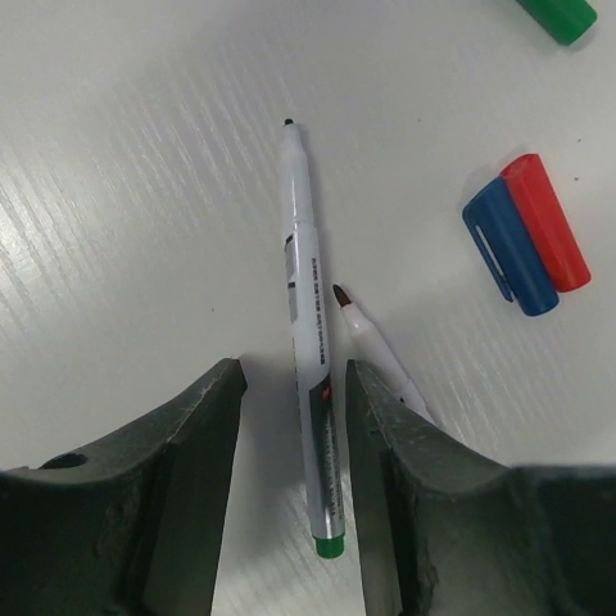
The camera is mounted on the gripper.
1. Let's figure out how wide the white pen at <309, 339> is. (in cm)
Around 1.0 centimetres, I'd say.
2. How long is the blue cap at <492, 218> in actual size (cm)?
Around 4.0 centimetres, longest side.
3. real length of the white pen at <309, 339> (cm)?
Best guess, 13.2 centimetres.
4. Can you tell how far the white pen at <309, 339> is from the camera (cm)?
It's roughly 14.9 centimetres from the lens.
